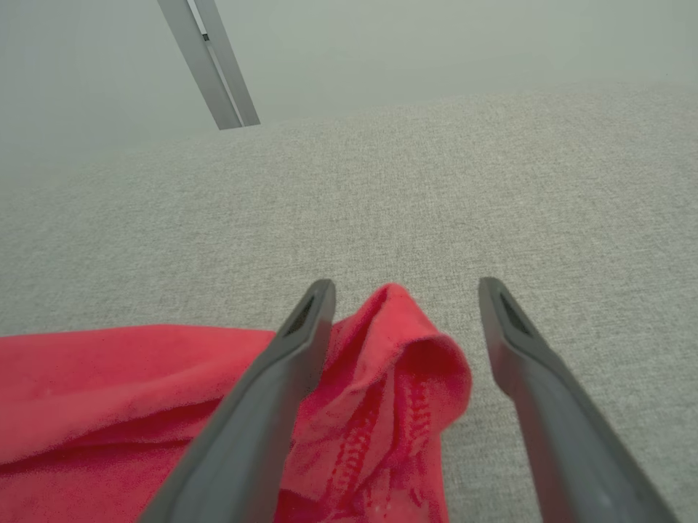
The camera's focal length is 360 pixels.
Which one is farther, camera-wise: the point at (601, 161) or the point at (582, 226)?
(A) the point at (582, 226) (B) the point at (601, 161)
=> (B) the point at (601, 161)
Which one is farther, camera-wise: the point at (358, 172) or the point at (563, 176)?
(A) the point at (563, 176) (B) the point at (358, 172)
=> (B) the point at (358, 172)
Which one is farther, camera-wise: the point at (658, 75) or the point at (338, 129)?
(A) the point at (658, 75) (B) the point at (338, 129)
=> (A) the point at (658, 75)
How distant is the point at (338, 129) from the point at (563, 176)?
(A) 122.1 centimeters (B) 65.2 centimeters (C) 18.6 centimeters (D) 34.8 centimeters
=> (C) 18.6 centimeters
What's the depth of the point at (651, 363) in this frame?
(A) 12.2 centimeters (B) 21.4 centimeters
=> (A) 12.2 centimeters
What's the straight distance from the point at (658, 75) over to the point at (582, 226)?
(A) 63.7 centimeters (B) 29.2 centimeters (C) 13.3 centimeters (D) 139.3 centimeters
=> (A) 63.7 centimeters
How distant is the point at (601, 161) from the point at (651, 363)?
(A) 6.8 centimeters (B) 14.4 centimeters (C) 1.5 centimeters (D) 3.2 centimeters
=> (B) 14.4 centimeters
